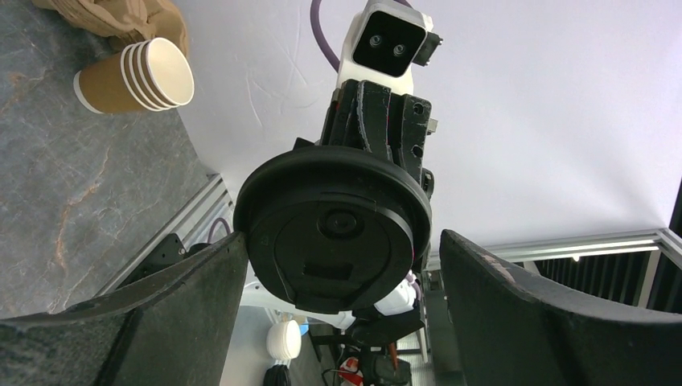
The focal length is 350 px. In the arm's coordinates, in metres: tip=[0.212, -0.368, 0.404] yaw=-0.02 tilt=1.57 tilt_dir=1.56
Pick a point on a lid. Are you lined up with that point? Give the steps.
Lid: at (338, 233)
Spot straight below the gripper: (342, 237)
Offset right in the picture ≈ -0.007 m
Offset up in the picture ≈ -0.002 m
Picture right, in the arm's axes = (cos(yaw), sin(yaw)) = (cos(-0.02), sin(-0.02)) = (1.000, -0.020)
Picture up, in the arm's axes = (-sin(yaw), cos(yaw)) = (0.020, 1.000)
Move = offset right × picture right + offset up × picture up = -0.007 × (1.000, -0.020) + (-0.002) × (0.020, 1.000) = (-0.007, -0.002) m
Goal = tip + move = (0.212, -0.368) + (-0.007, -0.002) = (0.205, -0.370) m
Length of the move = √((-0.007)² + (-0.002)²) = 0.007 m
Lined up (within 0.02 m)? 0.007 < 0.02, so yes
